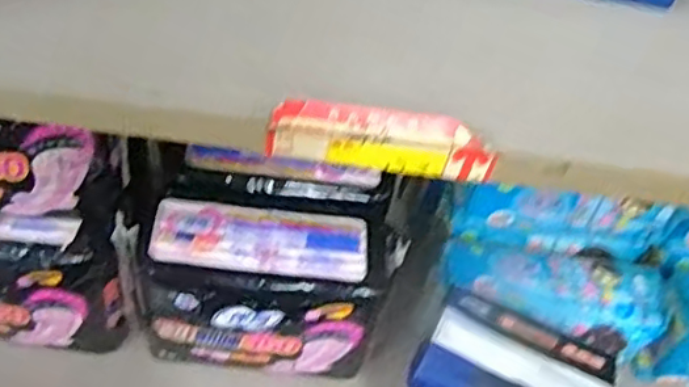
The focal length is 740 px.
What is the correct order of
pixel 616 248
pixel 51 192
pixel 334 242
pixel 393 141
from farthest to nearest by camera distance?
pixel 616 248
pixel 334 242
pixel 51 192
pixel 393 141

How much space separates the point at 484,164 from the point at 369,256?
20.3cm

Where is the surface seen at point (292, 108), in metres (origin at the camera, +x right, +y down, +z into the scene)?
(-0.021, -0.032, 0.279)

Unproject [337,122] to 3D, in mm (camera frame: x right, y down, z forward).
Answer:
(-3, -27, 285)

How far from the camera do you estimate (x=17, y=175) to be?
41.8 centimetres

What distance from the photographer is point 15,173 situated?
0.417 m

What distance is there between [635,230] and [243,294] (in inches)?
11.52

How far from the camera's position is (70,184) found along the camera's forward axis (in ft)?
1.434

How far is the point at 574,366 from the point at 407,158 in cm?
24.0

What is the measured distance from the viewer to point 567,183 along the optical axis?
0.989ft

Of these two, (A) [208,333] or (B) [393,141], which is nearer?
(B) [393,141]

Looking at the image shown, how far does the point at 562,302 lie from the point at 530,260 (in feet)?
0.128

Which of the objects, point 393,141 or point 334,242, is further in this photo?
point 334,242

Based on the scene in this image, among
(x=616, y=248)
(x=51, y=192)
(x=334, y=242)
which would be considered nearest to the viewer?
(x=51, y=192)

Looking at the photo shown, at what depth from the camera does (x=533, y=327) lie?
0.485 m

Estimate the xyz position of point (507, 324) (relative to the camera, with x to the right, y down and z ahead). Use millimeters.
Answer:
(103, 85, 487)

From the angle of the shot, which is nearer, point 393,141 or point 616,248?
point 393,141

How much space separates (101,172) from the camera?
0.456m

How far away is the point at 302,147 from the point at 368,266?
0.681 feet

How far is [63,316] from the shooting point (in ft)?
1.614

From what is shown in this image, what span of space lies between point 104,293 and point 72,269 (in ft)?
0.121

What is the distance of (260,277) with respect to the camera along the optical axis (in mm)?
472

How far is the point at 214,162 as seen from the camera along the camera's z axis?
0.518m
